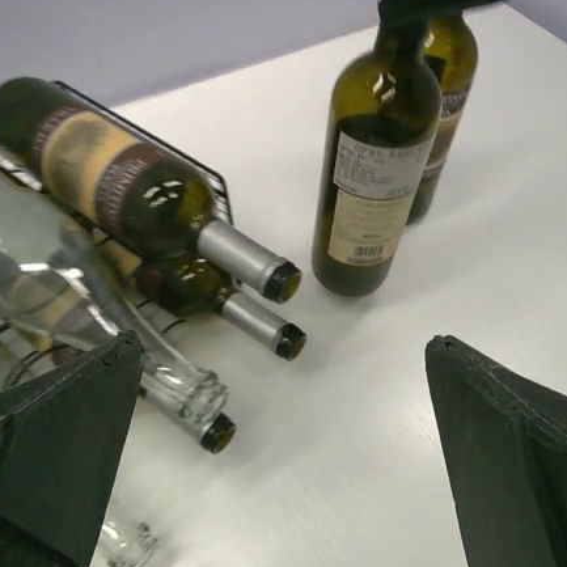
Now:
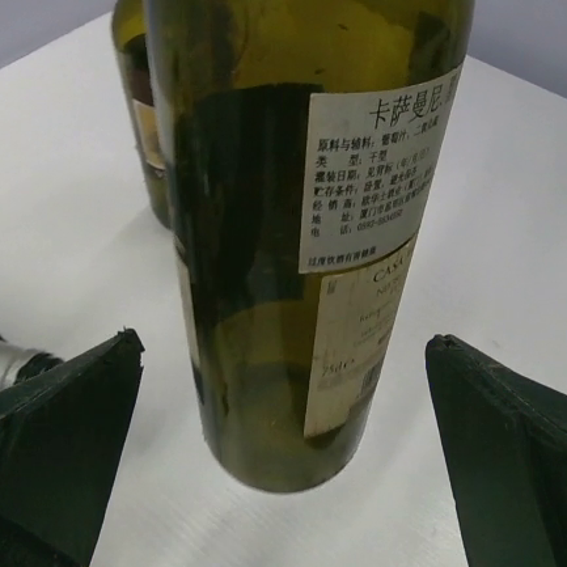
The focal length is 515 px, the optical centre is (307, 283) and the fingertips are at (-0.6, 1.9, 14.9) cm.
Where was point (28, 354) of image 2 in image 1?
[281, 259]
